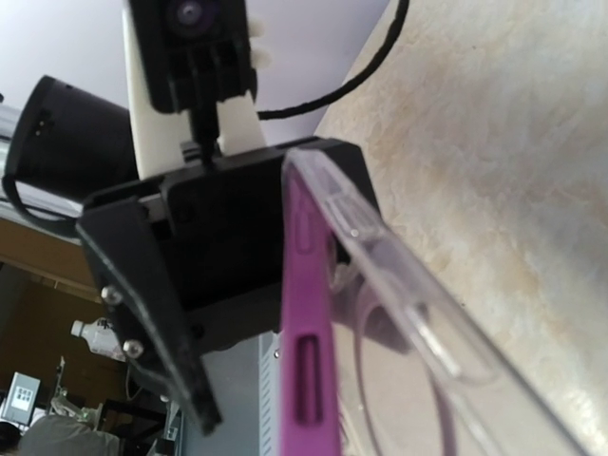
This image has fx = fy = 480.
Query: Which is nearest the camera out of the surface at (32, 330) and the surface at (413, 94)?
Result: the surface at (413, 94)
Query: Which is nearest the camera out of the surface at (210, 235) and the surface at (60, 271)?
Result: the surface at (210, 235)
Query: Which is nearest the camera out of the surface at (95, 108) and the surface at (165, 186)?
Result: the surface at (165, 186)
